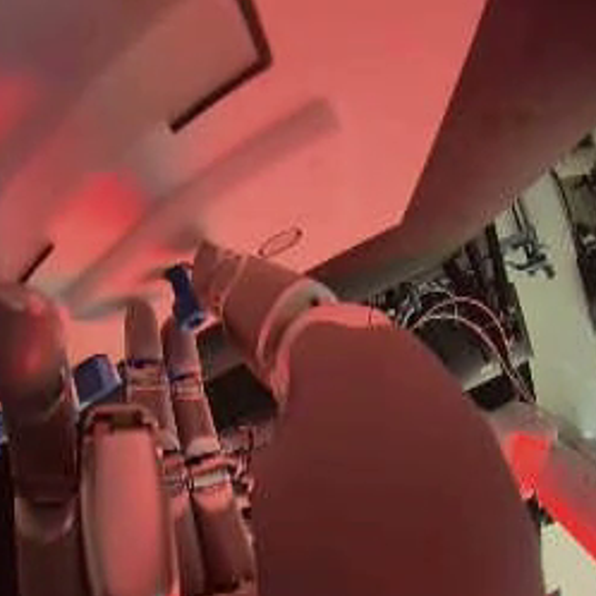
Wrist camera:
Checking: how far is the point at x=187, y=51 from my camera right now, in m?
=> About 0.040 m.
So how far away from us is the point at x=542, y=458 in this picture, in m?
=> About 0.402 m.
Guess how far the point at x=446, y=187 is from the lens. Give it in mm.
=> About 233 mm.
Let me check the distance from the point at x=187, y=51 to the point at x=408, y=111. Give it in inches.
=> About 3.8 in.
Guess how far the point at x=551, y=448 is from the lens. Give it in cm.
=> About 39.8 cm.
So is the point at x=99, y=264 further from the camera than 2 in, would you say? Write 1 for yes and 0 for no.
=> 1
